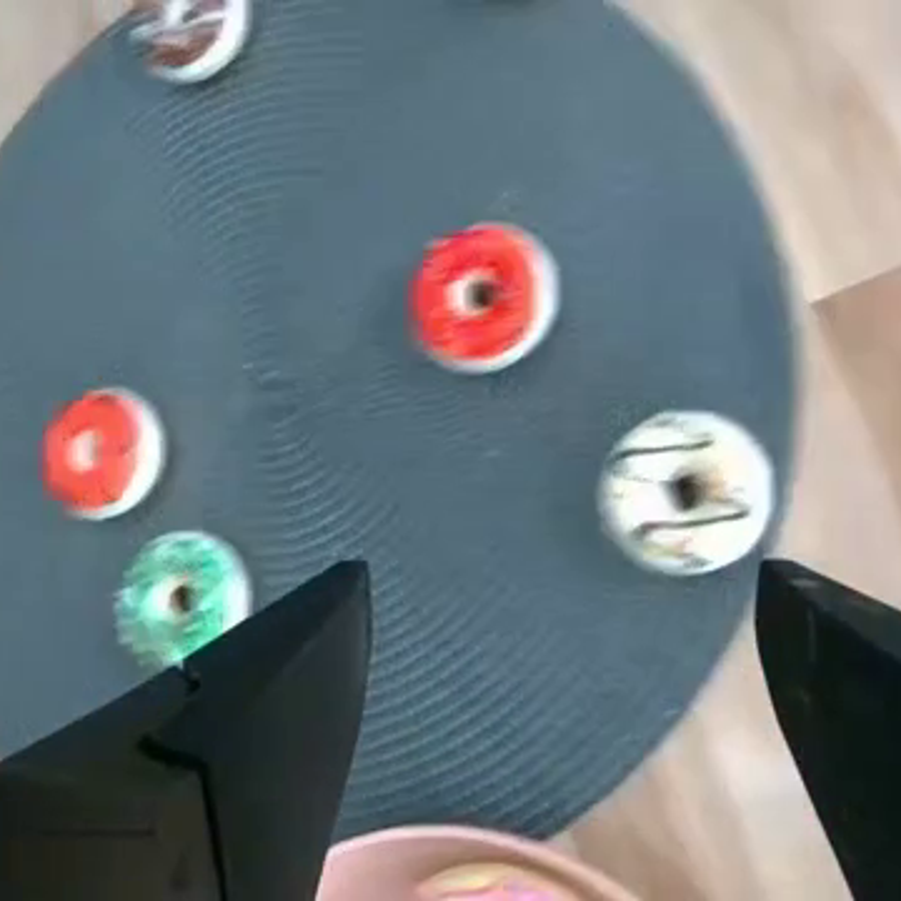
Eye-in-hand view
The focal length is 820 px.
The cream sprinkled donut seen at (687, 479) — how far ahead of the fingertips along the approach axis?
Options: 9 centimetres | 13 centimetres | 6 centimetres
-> 13 centimetres
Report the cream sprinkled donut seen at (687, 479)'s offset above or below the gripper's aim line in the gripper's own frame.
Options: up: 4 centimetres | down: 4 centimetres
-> down: 4 centimetres
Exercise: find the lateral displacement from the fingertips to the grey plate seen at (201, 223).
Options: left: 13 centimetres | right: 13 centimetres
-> left: 13 centimetres
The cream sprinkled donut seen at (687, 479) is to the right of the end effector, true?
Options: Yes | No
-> Yes
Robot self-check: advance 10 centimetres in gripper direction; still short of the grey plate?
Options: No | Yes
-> Yes
